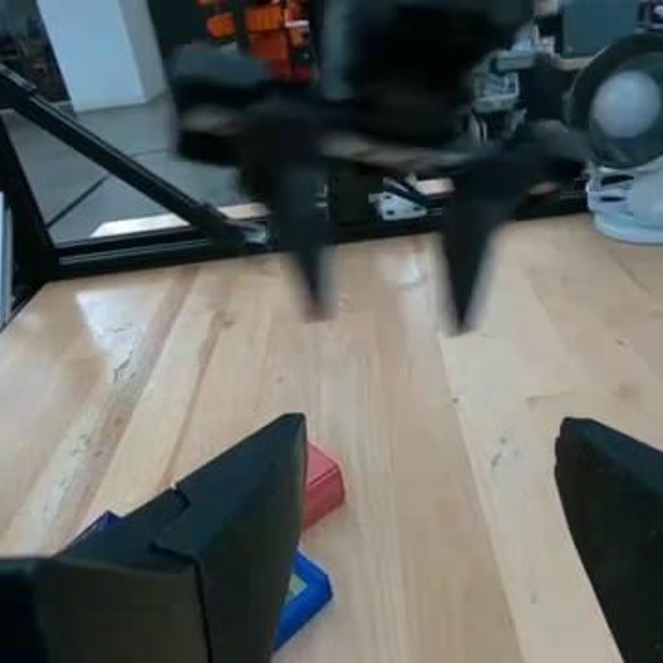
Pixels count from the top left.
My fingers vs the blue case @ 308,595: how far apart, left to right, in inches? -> It comes to 1.6 in left.
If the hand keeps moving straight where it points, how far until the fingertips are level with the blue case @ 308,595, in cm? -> Approx. 12.4 cm.
